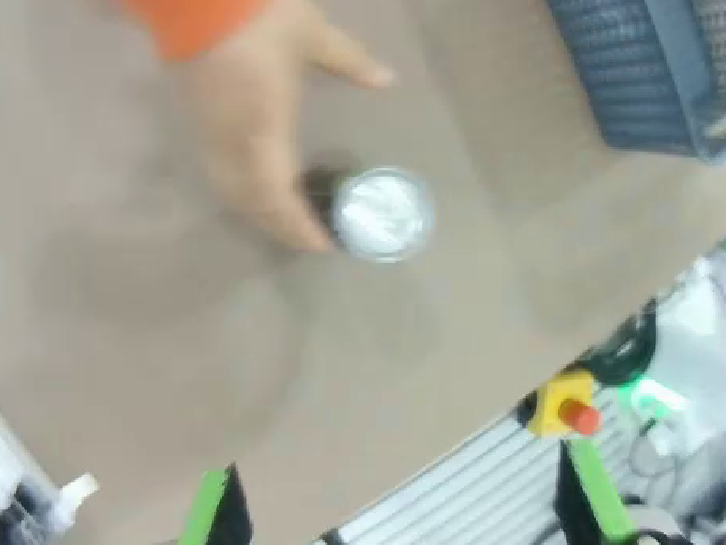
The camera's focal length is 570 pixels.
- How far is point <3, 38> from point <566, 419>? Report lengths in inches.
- 27.8 inches
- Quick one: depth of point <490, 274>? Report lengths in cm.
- 51.5 centimetres
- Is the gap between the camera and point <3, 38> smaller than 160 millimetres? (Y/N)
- N
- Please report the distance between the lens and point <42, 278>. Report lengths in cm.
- 38.7 centimetres
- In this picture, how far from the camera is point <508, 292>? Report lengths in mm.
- 524 millimetres
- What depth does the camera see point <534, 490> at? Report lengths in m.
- 0.754 metres
